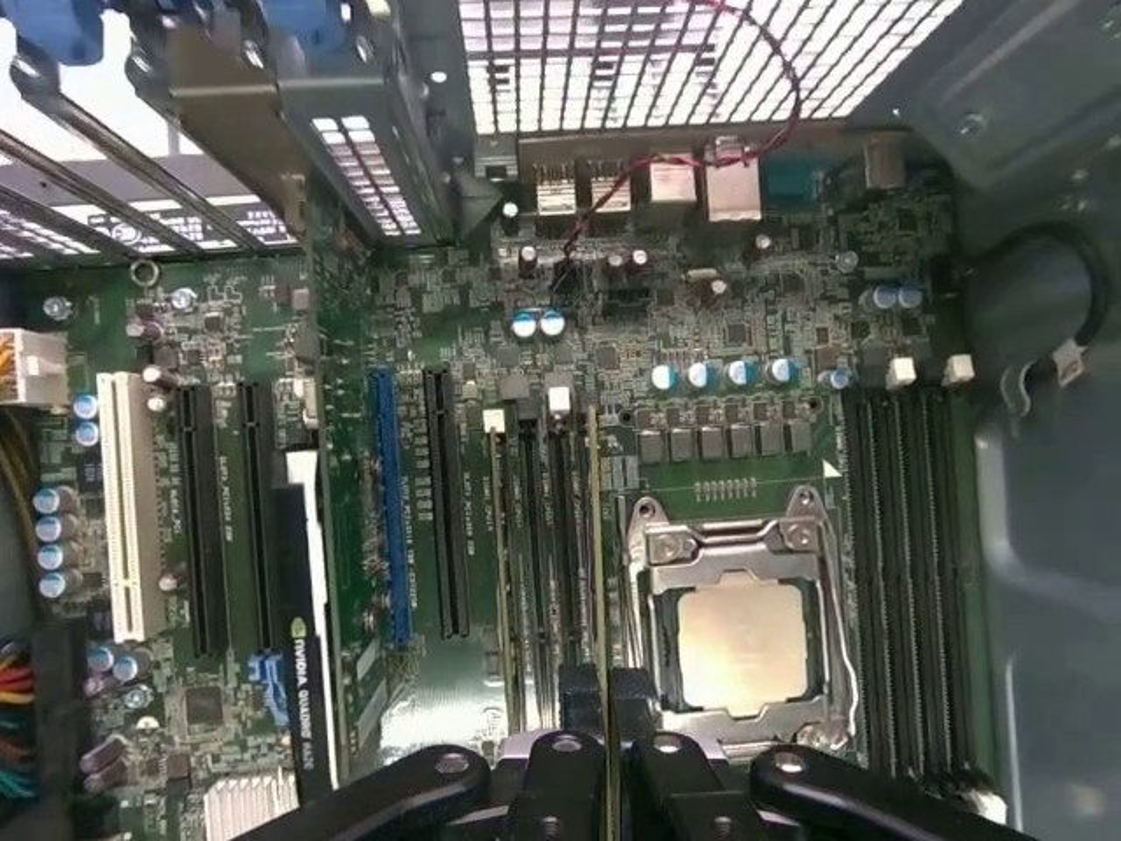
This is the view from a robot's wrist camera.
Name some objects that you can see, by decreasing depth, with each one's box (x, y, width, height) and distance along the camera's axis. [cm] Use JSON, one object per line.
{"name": "green motherboard", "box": [26, 175, 965, 664], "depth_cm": 23.0}
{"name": "red wire", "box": [562, 0, 240, 256], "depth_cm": 20.7}

